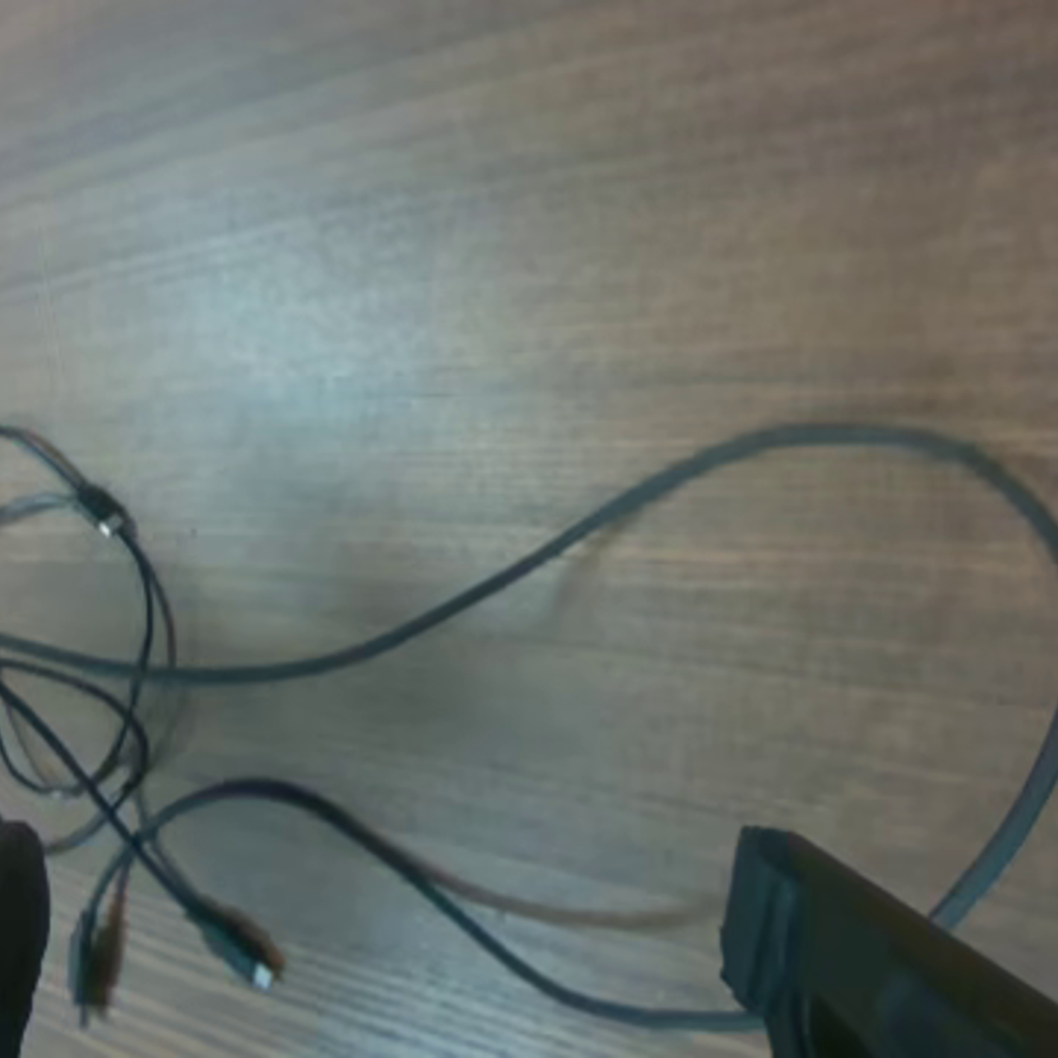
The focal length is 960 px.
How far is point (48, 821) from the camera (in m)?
0.383
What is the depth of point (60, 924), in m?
0.382
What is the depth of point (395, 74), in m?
0.284
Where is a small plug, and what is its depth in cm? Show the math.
Pixel: (239, 938)
Opposite edges: (203, 905), (276, 978)
Span in the image = √((276 − 203)² + (978 − 905)²) = 103 px
Real span ≈ 3.6 cm
Depth = focal length × real span / span in the image = 960 × 3.6 / 103 = 33.6 cm
